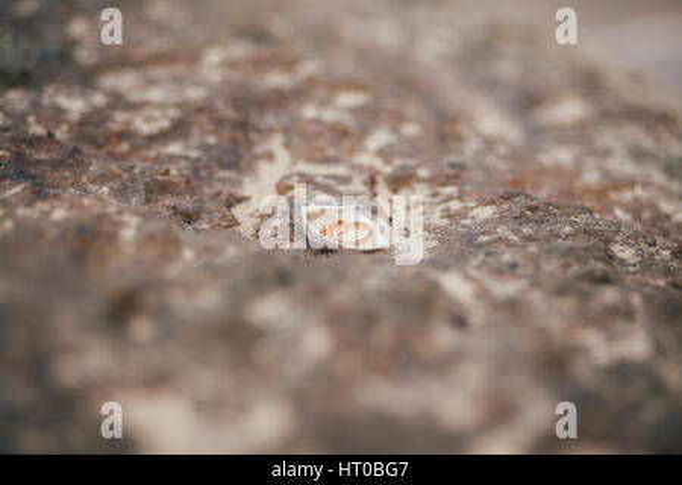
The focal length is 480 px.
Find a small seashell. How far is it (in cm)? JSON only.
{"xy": [343, 228], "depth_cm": 27.0}
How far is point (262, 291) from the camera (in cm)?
20.4
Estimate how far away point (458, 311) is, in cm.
21.0
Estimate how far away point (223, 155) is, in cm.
33.5
